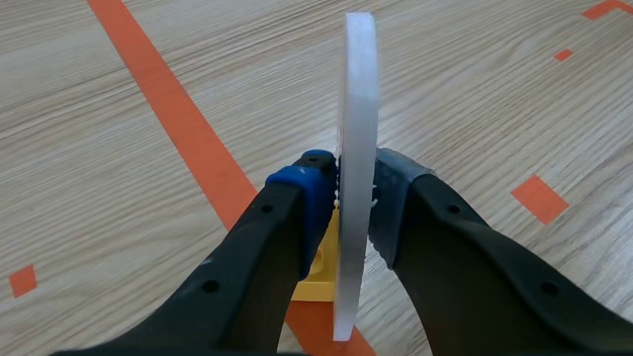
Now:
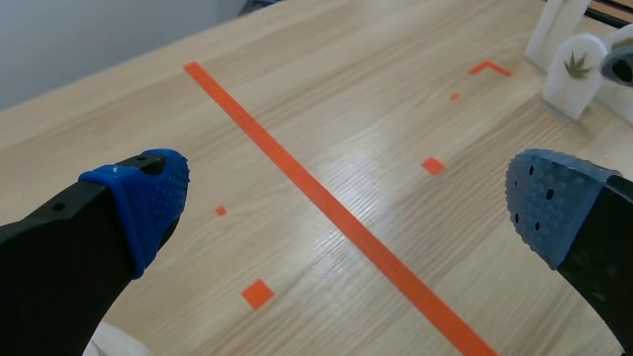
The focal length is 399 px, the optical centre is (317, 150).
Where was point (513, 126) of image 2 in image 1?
out of view
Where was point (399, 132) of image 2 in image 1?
[463, 116]
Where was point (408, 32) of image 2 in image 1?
out of view
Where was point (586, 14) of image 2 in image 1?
out of view
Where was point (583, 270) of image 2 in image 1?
on the gripper
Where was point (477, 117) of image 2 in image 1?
[618, 97]
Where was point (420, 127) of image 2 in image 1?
[504, 109]
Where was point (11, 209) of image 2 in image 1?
out of view
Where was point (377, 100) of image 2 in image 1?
[417, 49]
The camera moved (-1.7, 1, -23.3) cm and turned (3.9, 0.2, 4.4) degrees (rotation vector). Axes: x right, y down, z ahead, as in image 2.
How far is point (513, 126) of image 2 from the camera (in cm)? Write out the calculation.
In image 1: out of view, so can't triangulate
Estimated depth ≈ 45.4 cm
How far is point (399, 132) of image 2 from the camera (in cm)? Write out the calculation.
In image 1: (463, 116)
Lens distortion: small
With the camera's turn undone = (463, 116) rotated by (-3.9, -0.2, -4.4) degrees = (459, 132)
Disparity in x = 459 - 399 = 60 px
Pixels from centre = 459 - 317 = 142 px
Depth = (focal length · move right - pixels from centre · move ahead) / disparity = (399 · (-1.7) - 142 · (-23.3)) / 60 = (-678.3 - (-3308.6)) / 60 = 2630.3 / 60 = 43.8 cm
